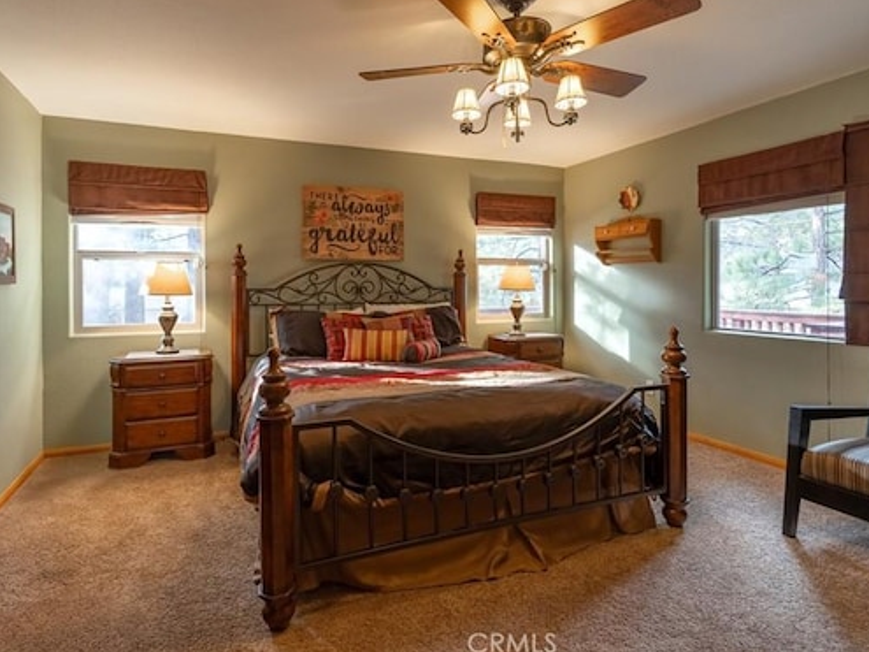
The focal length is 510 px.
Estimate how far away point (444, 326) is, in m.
4.062
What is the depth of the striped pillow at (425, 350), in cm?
342.6
